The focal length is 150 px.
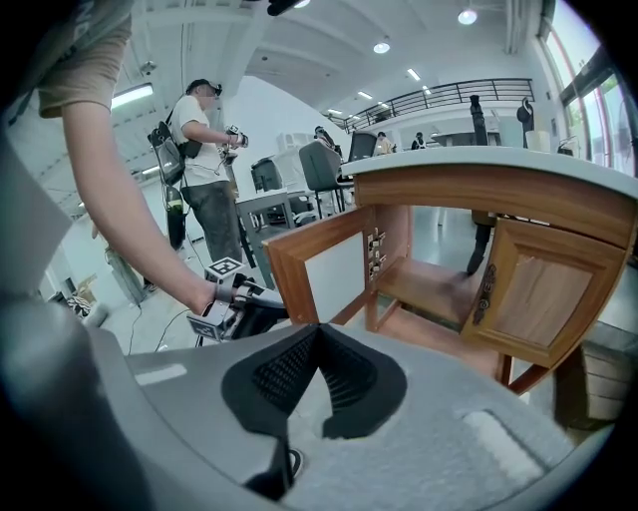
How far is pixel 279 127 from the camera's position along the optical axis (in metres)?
2.757

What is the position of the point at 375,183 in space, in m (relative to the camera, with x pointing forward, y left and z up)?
(0.290, -0.117, 0.142)

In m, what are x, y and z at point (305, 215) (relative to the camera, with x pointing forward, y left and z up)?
(1.798, 0.169, 0.434)

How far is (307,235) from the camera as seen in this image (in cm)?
23.5

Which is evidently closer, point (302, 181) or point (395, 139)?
point (302, 181)

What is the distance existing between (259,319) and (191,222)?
494.2cm

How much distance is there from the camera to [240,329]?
0.740ft

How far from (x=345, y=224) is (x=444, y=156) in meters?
0.205

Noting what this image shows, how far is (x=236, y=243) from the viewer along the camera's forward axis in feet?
2.969

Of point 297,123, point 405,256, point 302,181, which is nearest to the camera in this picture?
point 405,256

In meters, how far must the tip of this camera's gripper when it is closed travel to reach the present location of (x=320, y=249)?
0.162

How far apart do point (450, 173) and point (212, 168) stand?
102.2 cm

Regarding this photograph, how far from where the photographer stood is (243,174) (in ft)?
7.060

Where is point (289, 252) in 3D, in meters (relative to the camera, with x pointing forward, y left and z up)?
(0.218, 0.044, -0.002)

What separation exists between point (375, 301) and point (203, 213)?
3.168 feet

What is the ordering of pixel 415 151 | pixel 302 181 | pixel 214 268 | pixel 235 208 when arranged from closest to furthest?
pixel 415 151 → pixel 214 268 → pixel 235 208 → pixel 302 181

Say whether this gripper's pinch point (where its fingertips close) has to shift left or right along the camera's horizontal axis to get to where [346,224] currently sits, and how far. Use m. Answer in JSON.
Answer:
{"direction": "right", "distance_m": 0.061}

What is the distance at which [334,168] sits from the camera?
3.769 ft

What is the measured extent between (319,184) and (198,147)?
3.189 ft

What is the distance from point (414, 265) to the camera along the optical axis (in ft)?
1.538

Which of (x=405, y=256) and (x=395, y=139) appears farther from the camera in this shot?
(x=395, y=139)

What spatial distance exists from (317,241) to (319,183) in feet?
3.975

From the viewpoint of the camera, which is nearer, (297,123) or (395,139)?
(297,123)

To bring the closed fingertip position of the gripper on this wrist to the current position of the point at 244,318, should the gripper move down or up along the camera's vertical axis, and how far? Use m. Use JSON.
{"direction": "down", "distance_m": 0.067}

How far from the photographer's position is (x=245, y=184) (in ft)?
7.164

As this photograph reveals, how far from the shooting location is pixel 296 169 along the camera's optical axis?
147.2 cm

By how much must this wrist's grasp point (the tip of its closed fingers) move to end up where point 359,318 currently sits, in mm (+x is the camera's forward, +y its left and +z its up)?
(708, -238, -342)
